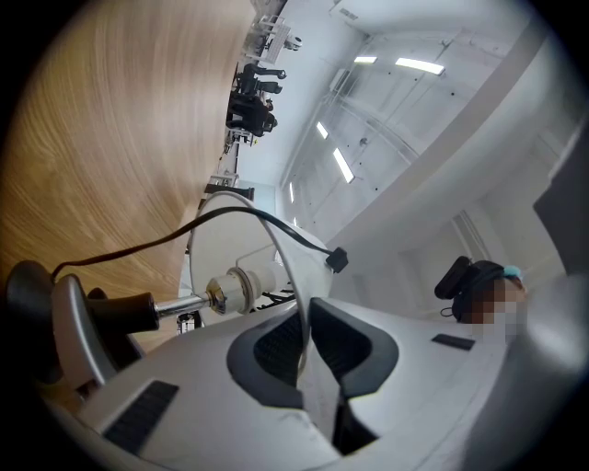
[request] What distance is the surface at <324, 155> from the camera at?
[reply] 4.87 m
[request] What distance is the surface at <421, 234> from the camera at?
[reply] 1.66 m
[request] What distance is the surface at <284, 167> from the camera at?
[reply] 6.40 m
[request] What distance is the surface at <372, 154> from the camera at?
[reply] 2.99 m
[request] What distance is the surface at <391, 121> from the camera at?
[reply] 2.14 m
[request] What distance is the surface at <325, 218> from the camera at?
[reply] 4.75 m
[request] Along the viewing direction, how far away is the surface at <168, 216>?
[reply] 0.33 m
